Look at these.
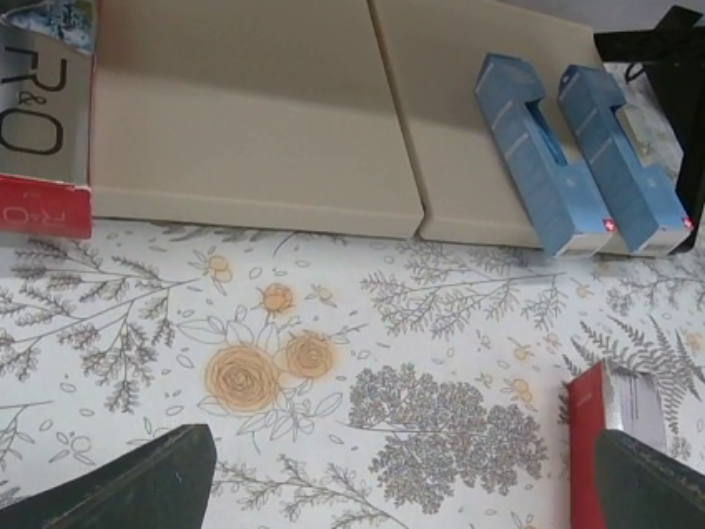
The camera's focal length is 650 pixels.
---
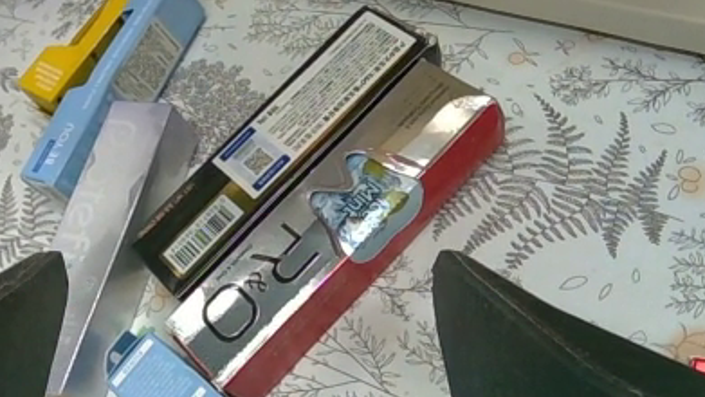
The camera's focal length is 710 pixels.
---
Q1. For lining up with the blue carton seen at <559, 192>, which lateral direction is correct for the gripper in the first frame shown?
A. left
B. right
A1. B

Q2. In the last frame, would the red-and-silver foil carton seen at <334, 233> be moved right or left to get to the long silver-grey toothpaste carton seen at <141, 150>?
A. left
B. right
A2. A

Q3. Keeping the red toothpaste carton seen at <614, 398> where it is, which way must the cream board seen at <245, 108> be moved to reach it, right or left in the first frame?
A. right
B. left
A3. A

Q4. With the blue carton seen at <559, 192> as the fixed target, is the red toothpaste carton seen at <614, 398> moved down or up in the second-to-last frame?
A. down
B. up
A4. B

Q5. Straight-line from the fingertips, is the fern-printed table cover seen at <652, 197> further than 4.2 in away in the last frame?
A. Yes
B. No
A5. A

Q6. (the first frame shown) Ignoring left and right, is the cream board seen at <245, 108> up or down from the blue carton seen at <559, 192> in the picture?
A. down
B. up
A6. B

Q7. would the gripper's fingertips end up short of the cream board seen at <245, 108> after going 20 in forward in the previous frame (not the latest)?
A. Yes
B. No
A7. B

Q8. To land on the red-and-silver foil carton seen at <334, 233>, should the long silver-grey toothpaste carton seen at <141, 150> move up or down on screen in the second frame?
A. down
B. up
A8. A

